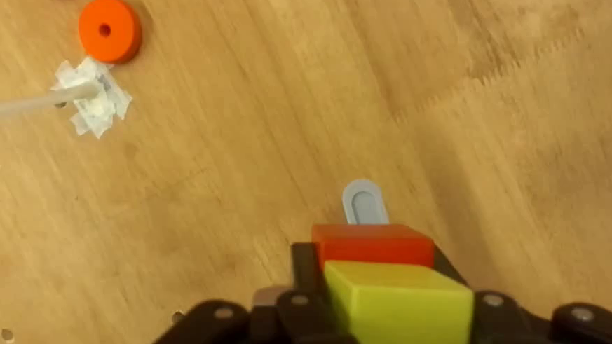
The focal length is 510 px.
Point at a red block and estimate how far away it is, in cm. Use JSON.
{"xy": [374, 245], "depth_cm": 15.2}
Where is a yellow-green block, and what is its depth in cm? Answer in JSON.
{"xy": [416, 328], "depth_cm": 11.7}
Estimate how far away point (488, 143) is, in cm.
28.1
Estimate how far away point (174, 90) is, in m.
0.307
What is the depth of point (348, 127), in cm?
29.3
